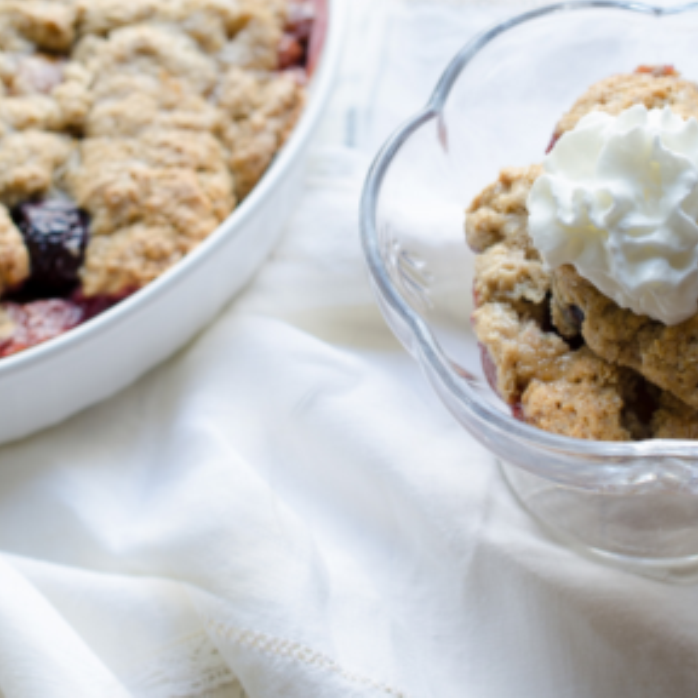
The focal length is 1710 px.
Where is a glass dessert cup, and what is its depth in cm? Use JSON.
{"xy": [517, 132], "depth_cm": 39.0}
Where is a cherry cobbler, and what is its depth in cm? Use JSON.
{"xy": [597, 330], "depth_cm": 30.8}
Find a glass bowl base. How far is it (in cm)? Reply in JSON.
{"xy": [653, 522], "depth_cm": 35.8}
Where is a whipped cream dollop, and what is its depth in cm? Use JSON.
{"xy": [645, 209], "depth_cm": 30.0}
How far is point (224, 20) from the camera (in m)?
0.40
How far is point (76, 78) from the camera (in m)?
0.39
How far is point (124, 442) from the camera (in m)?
0.38
